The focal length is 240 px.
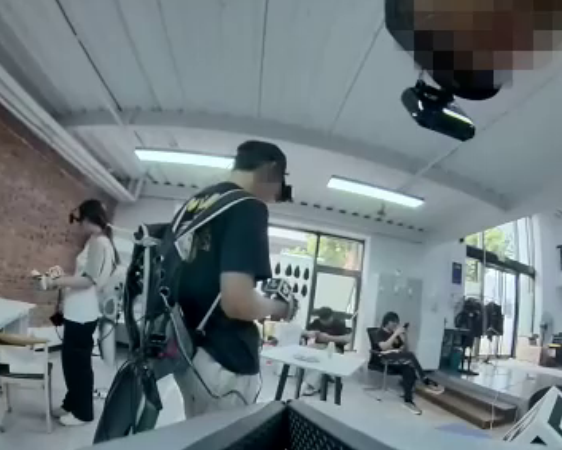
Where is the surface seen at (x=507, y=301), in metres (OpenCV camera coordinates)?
(5.970, 1.694, 4.641)

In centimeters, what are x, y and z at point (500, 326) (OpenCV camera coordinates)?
(491.5, 200.5, 383.2)

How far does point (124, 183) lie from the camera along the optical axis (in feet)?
13.55

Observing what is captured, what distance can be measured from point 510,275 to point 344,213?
5.16 metres

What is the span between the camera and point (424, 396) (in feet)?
8.42

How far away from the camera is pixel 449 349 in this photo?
146.32 inches

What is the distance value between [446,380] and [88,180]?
6.52 metres

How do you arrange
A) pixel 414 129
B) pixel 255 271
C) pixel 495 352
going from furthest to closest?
pixel 495 352 > pixel 414 129 > pixel 255 271

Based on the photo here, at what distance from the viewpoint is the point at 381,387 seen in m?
2.97

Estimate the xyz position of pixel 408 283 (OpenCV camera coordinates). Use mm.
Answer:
(2277, 981, 3867)

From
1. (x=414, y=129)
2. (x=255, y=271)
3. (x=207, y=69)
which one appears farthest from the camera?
(x=414, y=129)

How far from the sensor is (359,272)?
464.4 centimetres

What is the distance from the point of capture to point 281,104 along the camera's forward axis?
2275 millimetres

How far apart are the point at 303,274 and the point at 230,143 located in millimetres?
2640

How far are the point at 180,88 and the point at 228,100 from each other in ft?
1.55

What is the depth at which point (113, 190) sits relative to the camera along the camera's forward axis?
3599 millimetres

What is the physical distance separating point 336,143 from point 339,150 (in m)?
0.08

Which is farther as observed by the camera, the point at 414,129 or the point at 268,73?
the point at 414,129

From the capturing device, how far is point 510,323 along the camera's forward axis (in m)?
4.48

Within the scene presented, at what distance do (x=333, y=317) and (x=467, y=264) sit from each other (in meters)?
3.87

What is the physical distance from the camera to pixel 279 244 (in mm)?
4574

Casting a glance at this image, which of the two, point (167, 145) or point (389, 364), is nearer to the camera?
point (389, 364)

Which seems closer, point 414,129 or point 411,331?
point 414,129
